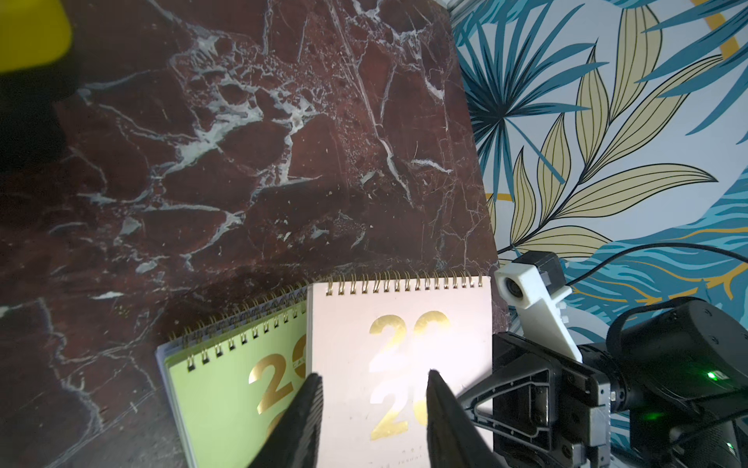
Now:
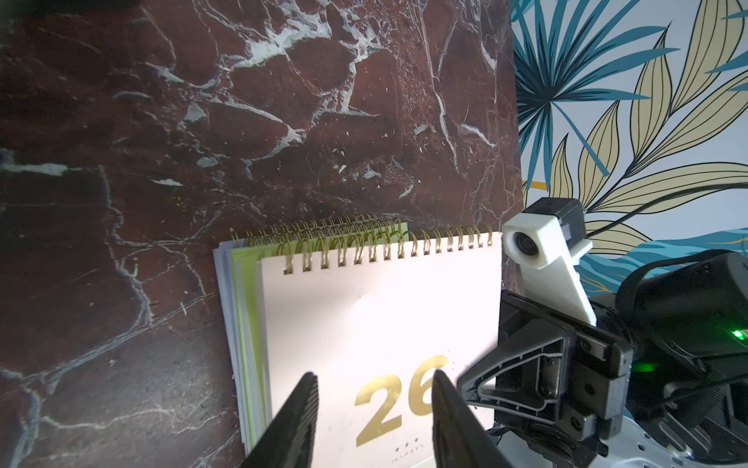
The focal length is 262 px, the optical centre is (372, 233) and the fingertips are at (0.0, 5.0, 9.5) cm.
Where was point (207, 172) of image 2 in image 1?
[147, 276]
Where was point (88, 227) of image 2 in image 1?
[32, 356]
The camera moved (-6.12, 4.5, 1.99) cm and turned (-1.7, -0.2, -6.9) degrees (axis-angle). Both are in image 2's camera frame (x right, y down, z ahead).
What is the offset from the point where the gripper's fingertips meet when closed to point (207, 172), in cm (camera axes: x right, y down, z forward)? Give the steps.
In image 1: (147, 276)
Lens distortion: small, but non-square pixels can throw off triangulation
Depth: about 18.8 cm
Right of the camera: about -11.9 cm
Down from the camera: about -4.1 cm
From the fingertips = (right, down, depth) - fingertips = (-11.9, -4.1, 18.8) - (0.0, 5.0, 9.5) = (-11.9, -9.1, 9.3) cm
Would closing now pinch that exact spot? no
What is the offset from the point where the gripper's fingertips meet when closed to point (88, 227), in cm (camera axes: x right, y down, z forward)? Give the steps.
In image 1: (32, 356)
Lens distortion: small, but non-square pixels can throw off triangulation
Depth: about 14.9 cm
Right of the camera: about -16.3 cm
Down from the camera: about -0.3 cm
From the fingertips = (right, down, depth) - fingertips = (-16.3, -0.3, 14.9) - (0.0, 5.0, 9.5) = (-16.3, -5.3, 5.4) cm
Would closing now pinch that exact spot? no
